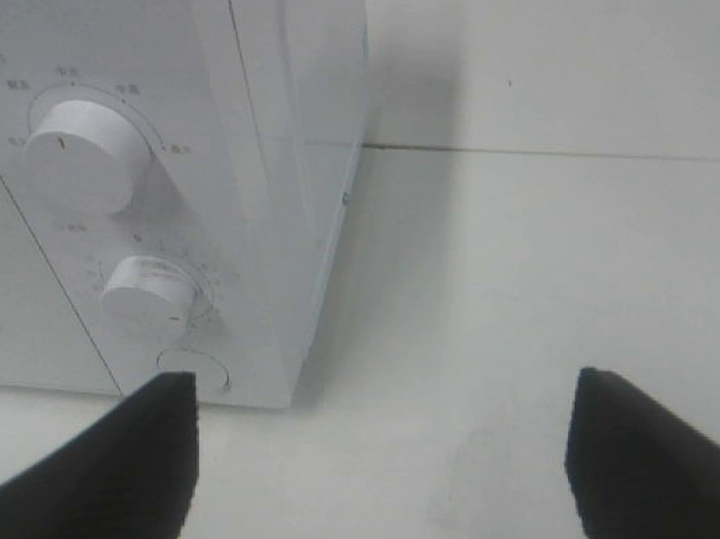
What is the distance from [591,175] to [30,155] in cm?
38.7

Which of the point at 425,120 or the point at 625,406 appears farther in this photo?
the point at 425,120

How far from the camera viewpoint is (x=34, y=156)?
22.9 cm

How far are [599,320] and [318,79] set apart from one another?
0.714 ft

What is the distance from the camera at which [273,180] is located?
0.29 meters

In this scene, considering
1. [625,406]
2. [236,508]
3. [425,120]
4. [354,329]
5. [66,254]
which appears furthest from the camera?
[425,120]

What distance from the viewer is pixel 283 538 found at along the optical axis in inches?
12.90

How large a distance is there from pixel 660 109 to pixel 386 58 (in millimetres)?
243

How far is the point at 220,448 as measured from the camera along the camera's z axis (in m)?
0.36

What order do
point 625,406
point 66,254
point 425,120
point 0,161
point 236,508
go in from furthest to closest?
point 425,120, point 236,508, point 66,254, point 0,161, point 625,406

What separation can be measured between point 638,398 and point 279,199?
22.1cm

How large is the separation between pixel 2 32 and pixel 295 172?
0.14 m

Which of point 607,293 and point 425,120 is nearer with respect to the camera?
point 607,293

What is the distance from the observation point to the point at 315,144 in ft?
1.19

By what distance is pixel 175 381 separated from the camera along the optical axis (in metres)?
0.11

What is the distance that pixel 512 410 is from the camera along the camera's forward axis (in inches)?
14.40

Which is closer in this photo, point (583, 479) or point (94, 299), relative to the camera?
point (583, 479)

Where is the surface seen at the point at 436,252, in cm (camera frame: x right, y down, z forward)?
(5.2, -1.2, 45.0)

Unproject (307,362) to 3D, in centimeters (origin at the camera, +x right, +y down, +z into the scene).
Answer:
(-3.1, 5.4, 39.6)

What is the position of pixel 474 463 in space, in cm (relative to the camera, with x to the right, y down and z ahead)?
(5.9, 9.9, 34.6)

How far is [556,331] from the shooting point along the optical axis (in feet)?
1.31

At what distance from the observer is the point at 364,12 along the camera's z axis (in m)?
0.49

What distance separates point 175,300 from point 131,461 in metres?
0.19
